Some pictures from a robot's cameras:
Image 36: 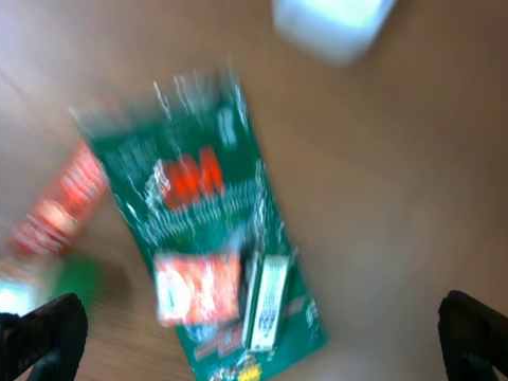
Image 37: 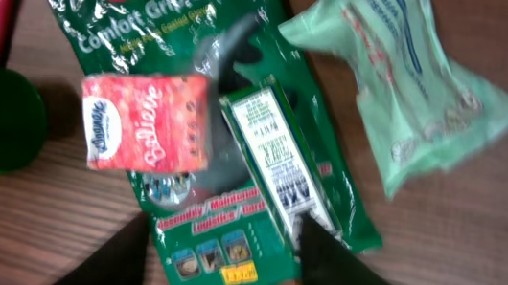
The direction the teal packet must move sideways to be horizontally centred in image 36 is right.
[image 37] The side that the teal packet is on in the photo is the right.
